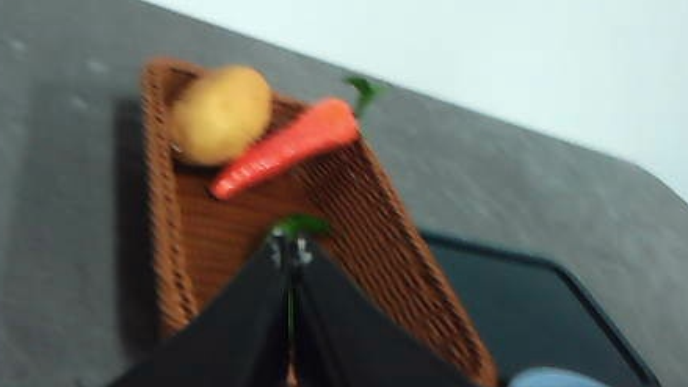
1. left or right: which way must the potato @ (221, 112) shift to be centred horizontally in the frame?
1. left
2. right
2. right
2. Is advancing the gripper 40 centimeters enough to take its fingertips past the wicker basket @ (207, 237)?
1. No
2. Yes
2. Yes
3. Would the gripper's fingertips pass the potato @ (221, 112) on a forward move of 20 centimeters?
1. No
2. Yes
1. No
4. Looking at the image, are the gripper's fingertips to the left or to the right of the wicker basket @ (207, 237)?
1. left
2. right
2. right
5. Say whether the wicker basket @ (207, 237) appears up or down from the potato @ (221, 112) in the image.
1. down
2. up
1. down
